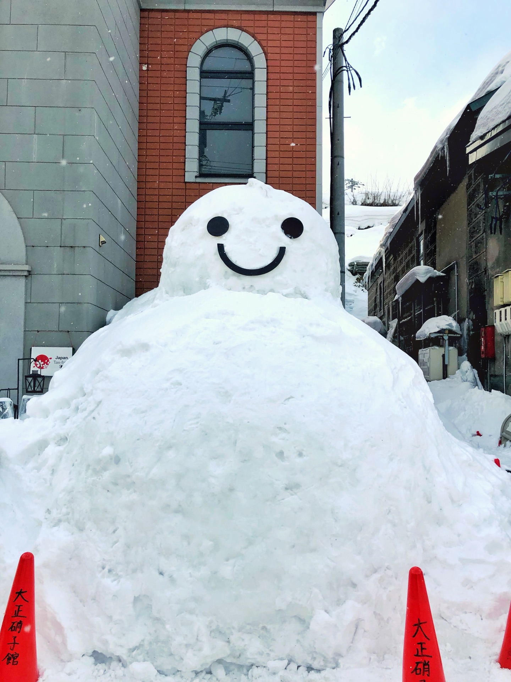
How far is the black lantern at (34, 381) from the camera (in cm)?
627.3
